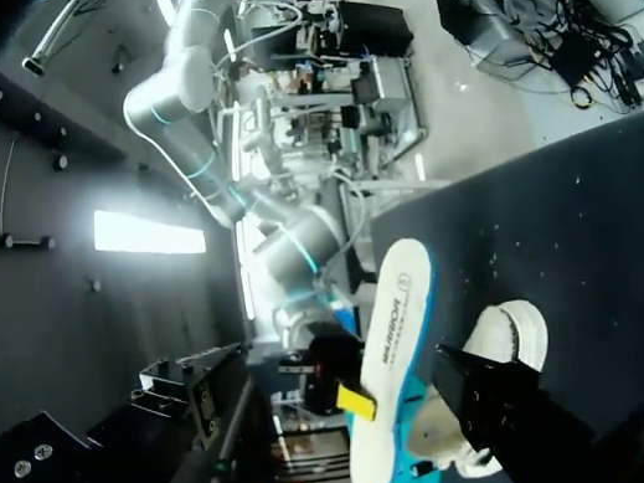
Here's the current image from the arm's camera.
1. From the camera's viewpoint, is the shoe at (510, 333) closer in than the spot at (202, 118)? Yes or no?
yes
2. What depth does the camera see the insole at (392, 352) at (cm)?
17.1 centimeters
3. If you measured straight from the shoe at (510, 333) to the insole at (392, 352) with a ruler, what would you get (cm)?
12.1 centimeters
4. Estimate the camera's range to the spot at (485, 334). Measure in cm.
21.9 centimeters
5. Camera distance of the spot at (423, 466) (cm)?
35.9 centimeters
